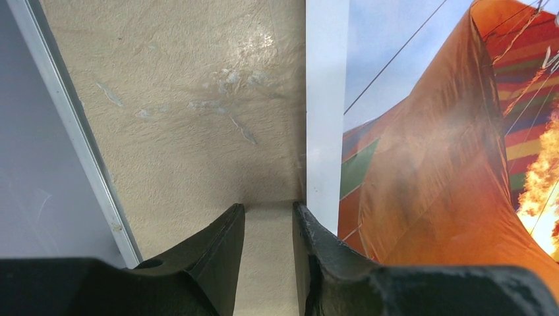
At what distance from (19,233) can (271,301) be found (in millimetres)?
149

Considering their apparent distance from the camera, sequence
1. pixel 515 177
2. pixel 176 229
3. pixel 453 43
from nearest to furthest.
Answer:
pixel 453 43
pixel 515 177
pixel 176 229

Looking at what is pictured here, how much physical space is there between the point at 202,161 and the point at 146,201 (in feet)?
0.137

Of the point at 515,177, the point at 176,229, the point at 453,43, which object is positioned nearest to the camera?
the point at 453,43

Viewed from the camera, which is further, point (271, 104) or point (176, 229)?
point (176, 229)

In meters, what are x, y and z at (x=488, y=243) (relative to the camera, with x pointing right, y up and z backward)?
(0.109, -0.044, -0.149)

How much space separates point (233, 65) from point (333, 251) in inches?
3.36

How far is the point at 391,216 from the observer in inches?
5.71

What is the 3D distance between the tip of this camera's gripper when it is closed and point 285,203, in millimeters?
9

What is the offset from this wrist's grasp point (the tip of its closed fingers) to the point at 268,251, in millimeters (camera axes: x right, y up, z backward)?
(-1, -28, -16)

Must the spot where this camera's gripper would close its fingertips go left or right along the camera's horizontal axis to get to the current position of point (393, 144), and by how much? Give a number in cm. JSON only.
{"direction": "right", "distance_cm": 5.8}

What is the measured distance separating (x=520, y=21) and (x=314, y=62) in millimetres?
80

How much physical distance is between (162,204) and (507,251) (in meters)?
0.188

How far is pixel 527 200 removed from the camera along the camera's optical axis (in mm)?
139

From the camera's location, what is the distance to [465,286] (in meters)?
0.031

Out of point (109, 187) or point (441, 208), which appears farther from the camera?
point (109, 187)

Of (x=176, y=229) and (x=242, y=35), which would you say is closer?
(x=242, y=35)

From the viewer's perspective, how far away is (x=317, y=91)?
0.404ft

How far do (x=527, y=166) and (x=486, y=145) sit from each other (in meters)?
0.024

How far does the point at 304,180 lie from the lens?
143 mm

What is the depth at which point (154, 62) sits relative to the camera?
0.122 meters

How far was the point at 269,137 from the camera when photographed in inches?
5.28

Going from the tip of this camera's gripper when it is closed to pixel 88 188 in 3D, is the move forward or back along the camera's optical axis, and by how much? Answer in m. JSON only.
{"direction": "forward", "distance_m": 0.027}

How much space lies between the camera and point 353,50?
0.115 metres

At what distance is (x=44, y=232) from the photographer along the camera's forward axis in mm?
166

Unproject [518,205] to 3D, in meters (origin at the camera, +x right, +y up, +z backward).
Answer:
(0.117, -0.022, -0.140)

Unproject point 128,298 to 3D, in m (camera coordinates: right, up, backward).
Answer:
(-0.023, -0.020, -0.041)
